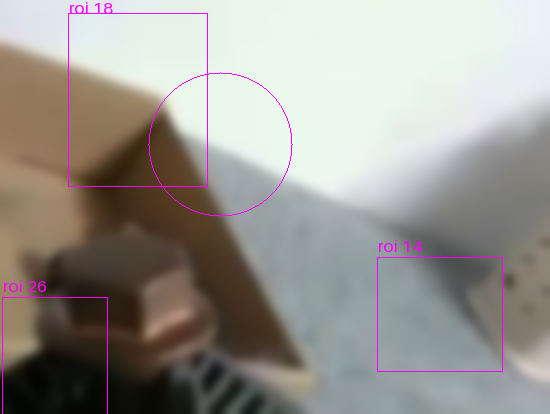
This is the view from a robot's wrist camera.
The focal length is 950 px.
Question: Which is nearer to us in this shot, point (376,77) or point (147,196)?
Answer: point (147,196)

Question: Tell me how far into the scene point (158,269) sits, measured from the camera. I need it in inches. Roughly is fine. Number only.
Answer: 4

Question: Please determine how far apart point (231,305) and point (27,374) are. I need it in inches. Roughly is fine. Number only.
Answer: 10

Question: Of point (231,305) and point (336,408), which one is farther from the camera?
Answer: point (336,408)

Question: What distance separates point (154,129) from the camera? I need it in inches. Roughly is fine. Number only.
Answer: 16

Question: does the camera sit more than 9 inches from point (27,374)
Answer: No.

